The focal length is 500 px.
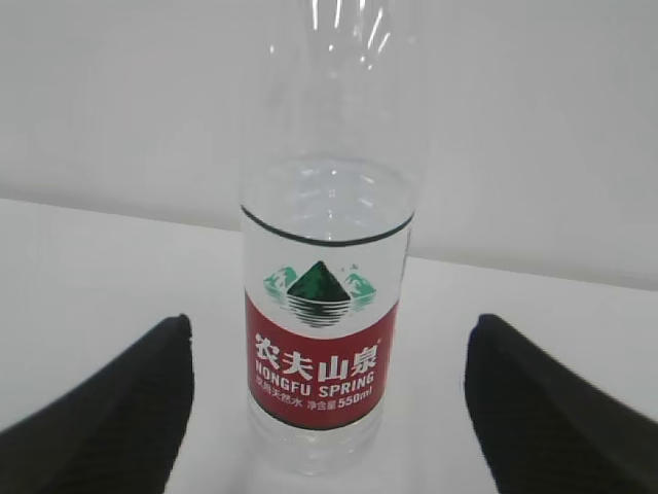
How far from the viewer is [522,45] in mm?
298

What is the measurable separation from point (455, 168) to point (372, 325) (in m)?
0.192

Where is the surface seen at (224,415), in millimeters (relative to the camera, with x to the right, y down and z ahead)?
(-51, 90, 244)

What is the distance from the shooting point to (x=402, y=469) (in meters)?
0.225

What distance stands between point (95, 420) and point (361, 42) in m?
0.281

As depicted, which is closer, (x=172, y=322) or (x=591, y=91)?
(x=172, y=322)

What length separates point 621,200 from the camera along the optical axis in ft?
1.095

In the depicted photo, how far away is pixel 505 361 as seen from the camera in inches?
3.86

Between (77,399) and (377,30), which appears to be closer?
(77,399)

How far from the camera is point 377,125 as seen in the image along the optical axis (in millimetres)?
338

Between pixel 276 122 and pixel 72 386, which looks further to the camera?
pixel 276 122

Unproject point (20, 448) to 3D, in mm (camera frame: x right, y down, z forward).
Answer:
(-43, 30, 70)

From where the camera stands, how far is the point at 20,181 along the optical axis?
16.29 inches

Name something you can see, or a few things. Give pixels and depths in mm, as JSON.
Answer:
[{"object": "bottle", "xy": [321, 310], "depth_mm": 170}]

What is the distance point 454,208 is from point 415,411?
0.156 meters

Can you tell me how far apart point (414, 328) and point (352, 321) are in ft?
0.450

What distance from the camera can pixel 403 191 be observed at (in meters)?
0.358

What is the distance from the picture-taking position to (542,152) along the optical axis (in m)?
0.328
